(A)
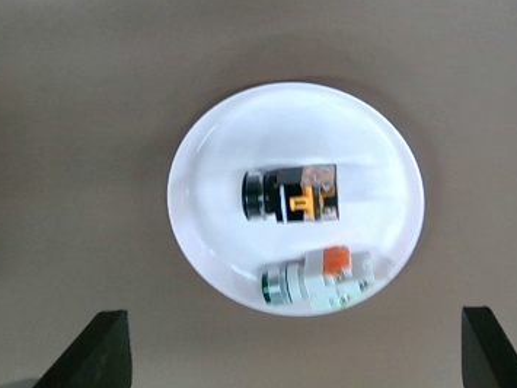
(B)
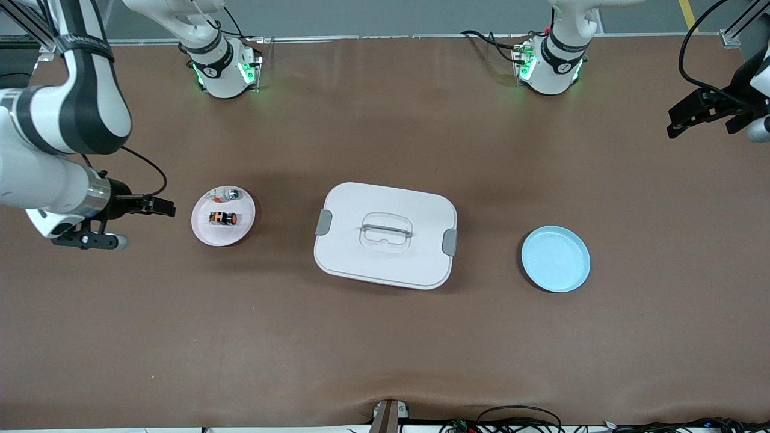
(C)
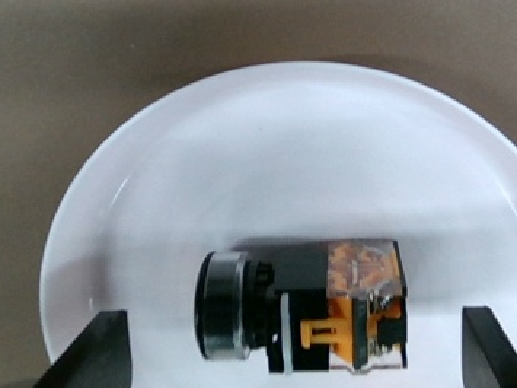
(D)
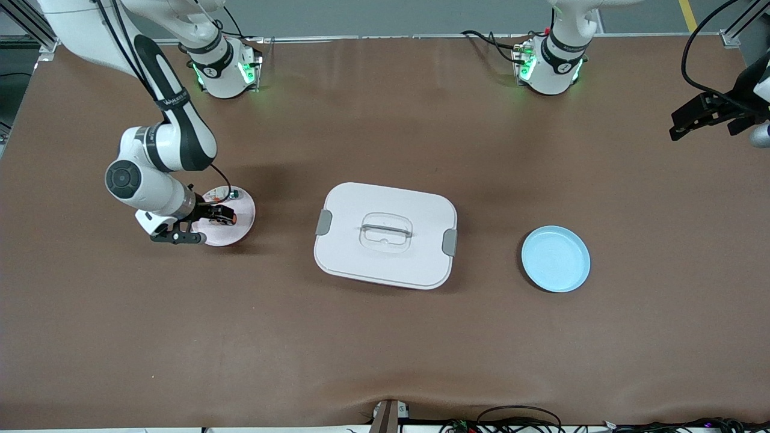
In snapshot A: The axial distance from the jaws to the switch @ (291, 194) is 8.6 inches.
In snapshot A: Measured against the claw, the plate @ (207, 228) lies left.
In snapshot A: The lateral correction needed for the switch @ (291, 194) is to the left.
